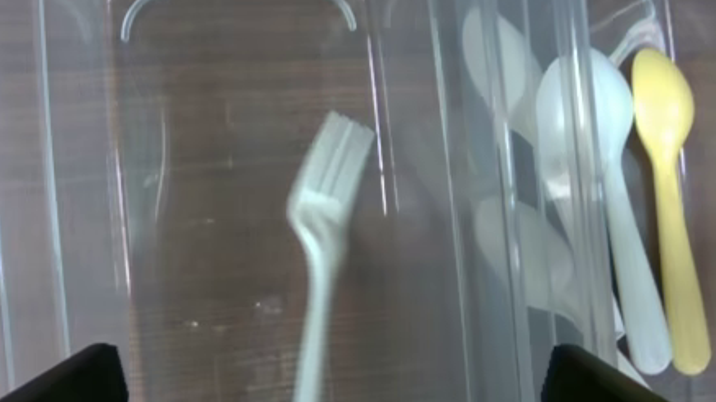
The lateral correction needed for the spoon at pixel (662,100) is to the right.
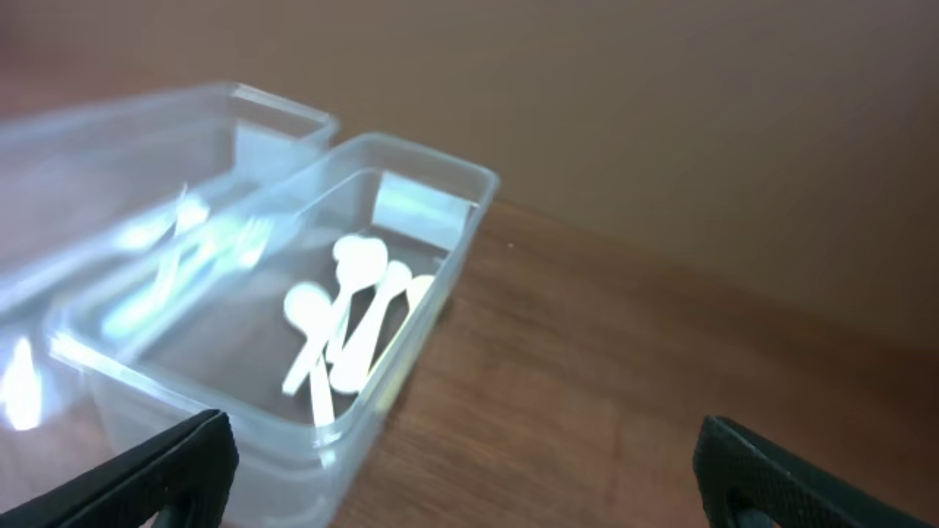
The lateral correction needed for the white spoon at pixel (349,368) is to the left.
